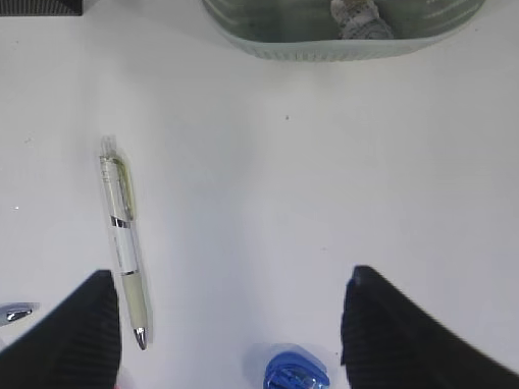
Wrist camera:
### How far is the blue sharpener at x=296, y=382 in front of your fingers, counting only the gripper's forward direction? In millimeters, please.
Approx. 142 millimeters

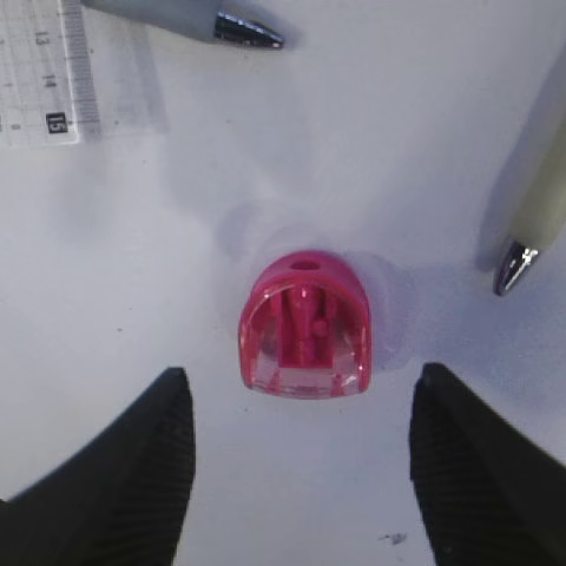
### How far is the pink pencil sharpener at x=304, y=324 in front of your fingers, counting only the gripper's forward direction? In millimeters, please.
Approx. 34 millimeters

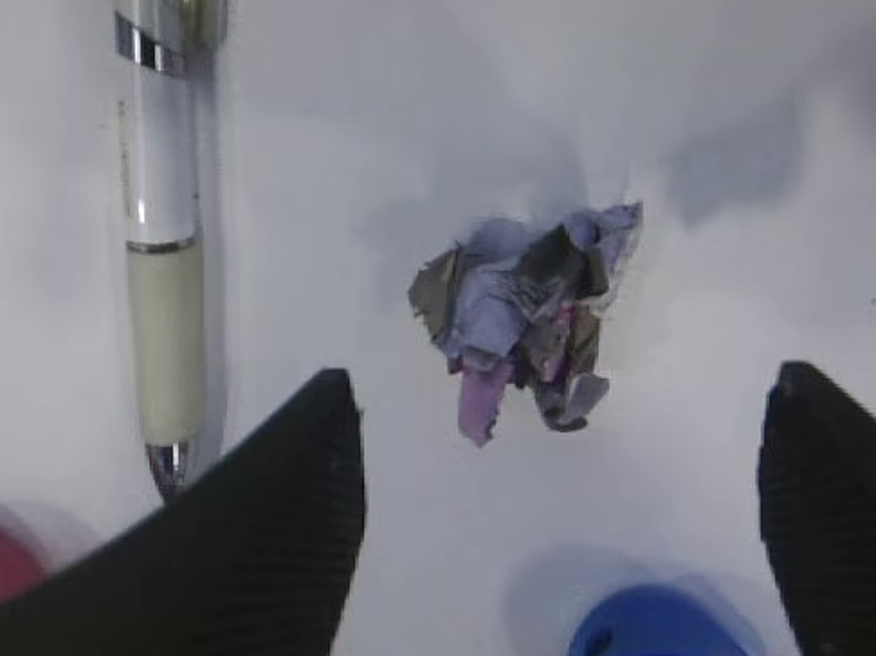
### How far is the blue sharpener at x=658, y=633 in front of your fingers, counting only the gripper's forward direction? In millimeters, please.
Approx. 24 millimeters

